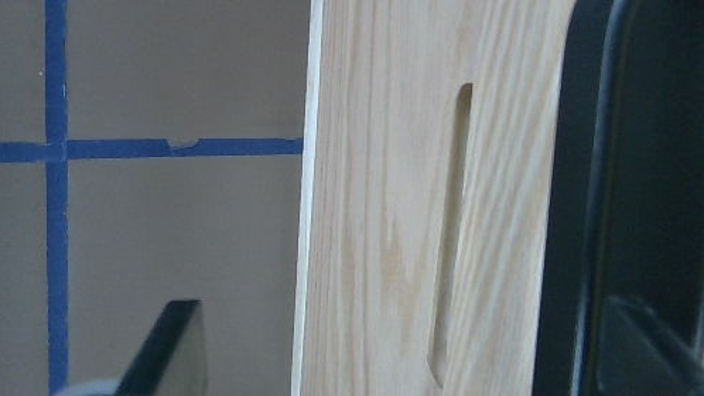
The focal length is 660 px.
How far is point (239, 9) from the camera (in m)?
0.349
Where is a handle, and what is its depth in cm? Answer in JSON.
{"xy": [625, 174], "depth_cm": 14.0}
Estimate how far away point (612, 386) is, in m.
0.137
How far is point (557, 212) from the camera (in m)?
0.146
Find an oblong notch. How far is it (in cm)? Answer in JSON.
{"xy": [448, 231], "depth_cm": 25.0}
